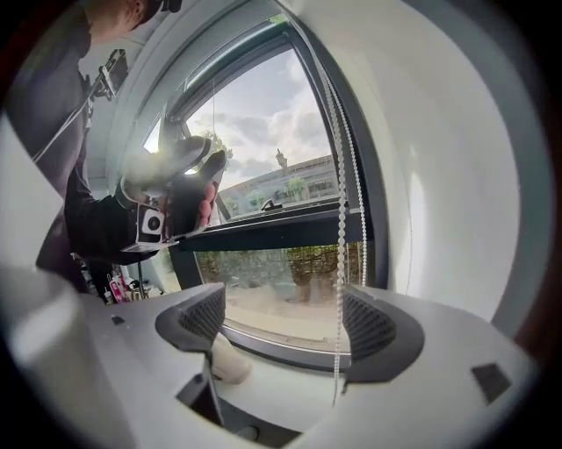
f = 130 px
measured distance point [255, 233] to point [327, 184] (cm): 43.1
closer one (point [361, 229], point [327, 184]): point [361, 229]
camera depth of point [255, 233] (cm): 40.6
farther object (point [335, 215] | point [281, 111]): point [281, 111]
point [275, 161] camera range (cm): 64.5
